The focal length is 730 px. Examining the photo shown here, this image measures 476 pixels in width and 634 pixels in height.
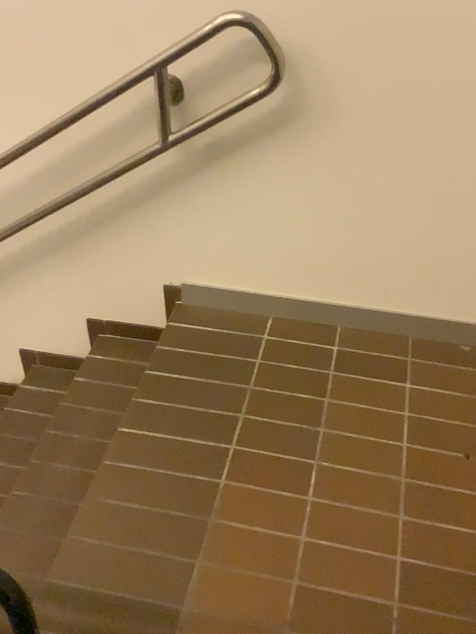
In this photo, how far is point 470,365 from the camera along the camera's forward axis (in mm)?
2038

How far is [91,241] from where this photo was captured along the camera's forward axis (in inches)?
86.5

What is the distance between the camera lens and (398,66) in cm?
164

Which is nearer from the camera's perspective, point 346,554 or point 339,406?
point 346,554

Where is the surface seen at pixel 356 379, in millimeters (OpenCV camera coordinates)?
(324, 170, 1994)

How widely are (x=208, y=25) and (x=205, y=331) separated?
87 centimetres

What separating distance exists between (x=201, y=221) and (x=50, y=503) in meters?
0.85

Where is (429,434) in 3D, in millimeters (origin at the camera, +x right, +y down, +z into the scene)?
(483, 296, 1850)

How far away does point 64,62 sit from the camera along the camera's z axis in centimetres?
183

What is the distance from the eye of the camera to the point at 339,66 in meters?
1.67

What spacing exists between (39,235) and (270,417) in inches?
36.2

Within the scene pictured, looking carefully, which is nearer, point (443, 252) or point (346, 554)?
point (346, 554)

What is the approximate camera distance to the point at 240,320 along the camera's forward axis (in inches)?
86.3

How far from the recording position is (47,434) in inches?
86.0

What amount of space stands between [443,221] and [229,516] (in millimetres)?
915

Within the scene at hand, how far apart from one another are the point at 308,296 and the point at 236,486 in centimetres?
65

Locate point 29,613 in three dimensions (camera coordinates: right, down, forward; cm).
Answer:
(-31, 43, 110)

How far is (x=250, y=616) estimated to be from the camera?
147cm

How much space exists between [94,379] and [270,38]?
46.2 inches

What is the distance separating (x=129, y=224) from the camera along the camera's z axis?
212 cm
